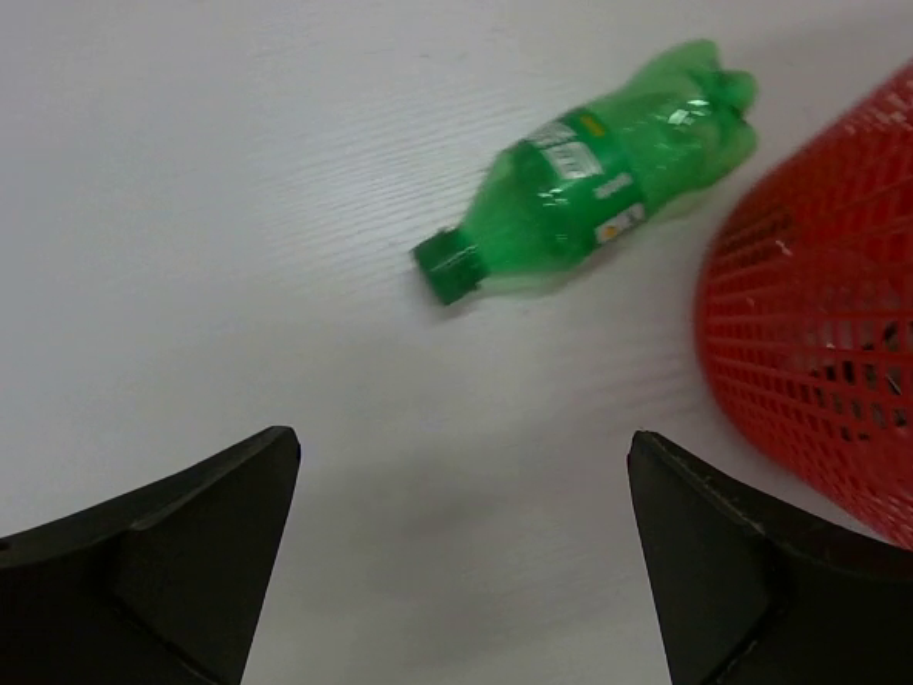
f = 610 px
**Question:** To centre the green bottle at pixel (602, 168) in the shot, which way should the camera pan, right or left?
(A) right
(B) left
**Answer:** (A) right

**Question:** For the slowest grab of the bin at pixel (862, 338), should the gripper parked at the left or right edge of the picture be used?
(A) left
(B) right
**Answer:** (A) left

